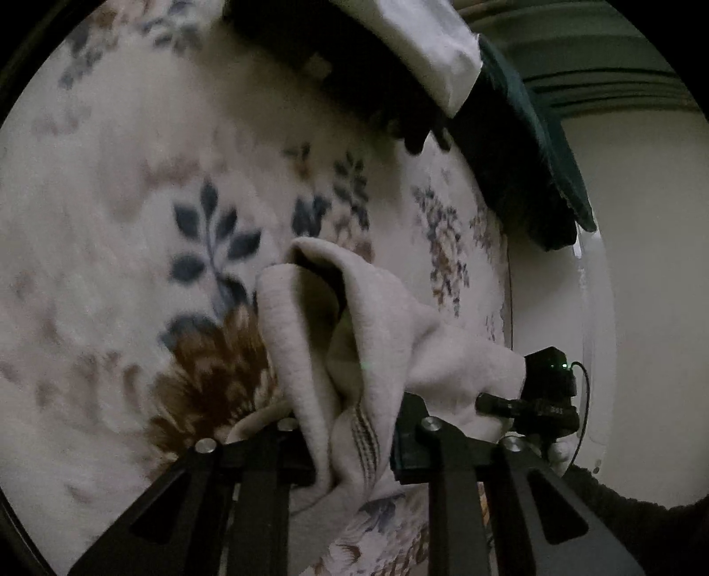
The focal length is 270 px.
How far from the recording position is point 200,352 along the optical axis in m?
0.148

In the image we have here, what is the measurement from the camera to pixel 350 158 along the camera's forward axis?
27.3cm

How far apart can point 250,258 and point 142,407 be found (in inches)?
4.94

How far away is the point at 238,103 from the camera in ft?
0.554

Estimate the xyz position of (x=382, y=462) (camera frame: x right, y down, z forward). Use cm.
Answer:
(0.9, 5.0, 7.3)

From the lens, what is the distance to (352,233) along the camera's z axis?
26.4cm

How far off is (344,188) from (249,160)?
10.9cm

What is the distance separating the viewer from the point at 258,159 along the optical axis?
18.7 cm

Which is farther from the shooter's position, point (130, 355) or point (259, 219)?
point (259, 219)

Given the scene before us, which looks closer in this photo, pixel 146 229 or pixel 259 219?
pixel 146 229

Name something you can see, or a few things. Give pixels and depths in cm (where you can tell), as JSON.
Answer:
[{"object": "small beige garment", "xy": [355, 355]}, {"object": "floral blanket", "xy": [133, 222], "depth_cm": 11.7}]

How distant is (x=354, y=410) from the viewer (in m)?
0.079

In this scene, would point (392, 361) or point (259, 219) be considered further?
point (259, 219)

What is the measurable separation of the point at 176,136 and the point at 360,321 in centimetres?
18.3

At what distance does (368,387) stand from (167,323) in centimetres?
12.9

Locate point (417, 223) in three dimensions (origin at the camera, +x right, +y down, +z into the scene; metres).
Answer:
(0.091, -0.111, 0.371)

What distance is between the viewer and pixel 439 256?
41.7 centimetres

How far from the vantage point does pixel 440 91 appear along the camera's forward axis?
0.222 m
